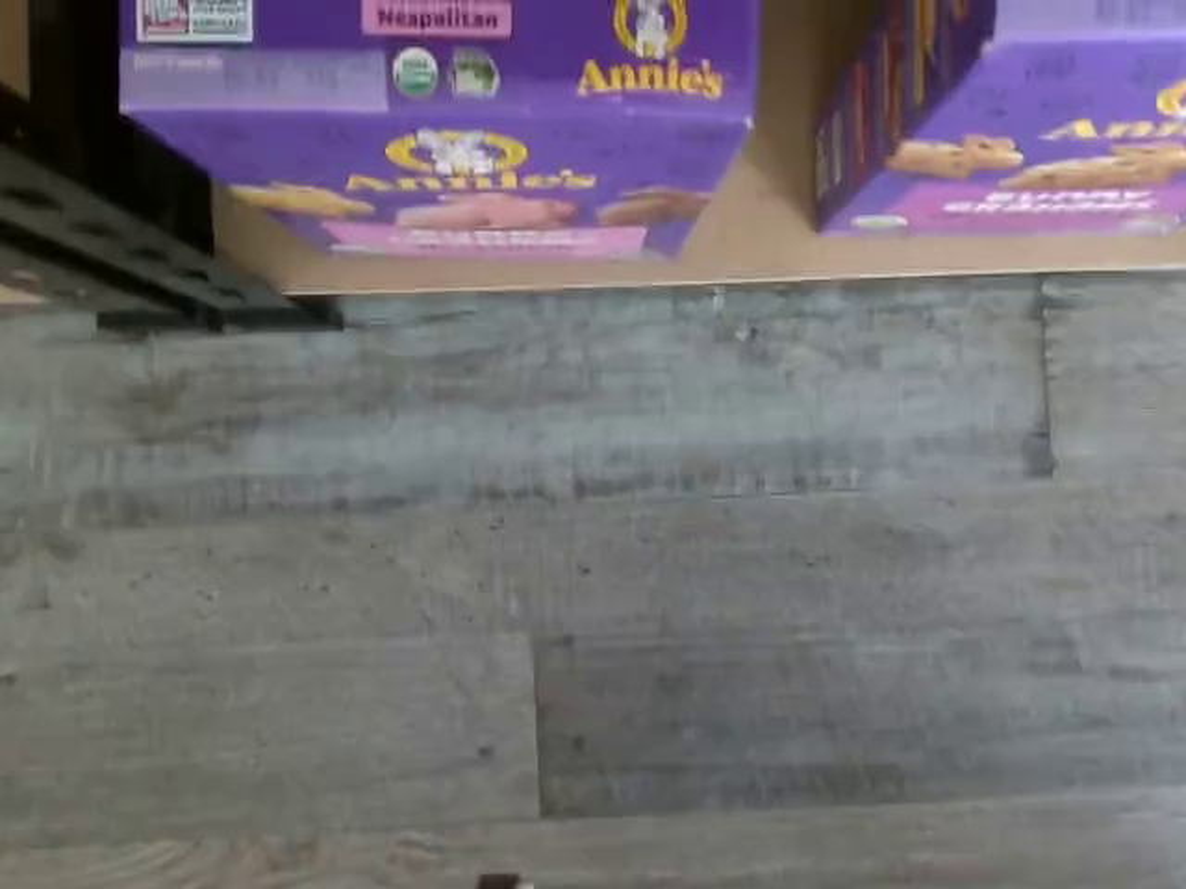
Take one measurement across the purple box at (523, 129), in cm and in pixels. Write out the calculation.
True size ≈ 13.4 cm
Edge pixels: (151, 129), (747, 129)
Size in the image = 747 − 151 = 596 px
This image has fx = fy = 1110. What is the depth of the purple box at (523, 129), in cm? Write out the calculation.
Depth = focal length × true size ÷ size in the image = 1110 × 13.4 ÷ 596 = 25.0 cm
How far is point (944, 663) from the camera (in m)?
0.51
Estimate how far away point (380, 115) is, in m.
0.24
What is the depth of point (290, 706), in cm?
50.9
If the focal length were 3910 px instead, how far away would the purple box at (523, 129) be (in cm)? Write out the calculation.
Depth = focal length × true size ÷ size in the image = 3910 × 13.4 ÷ 596 = 87.9 cm
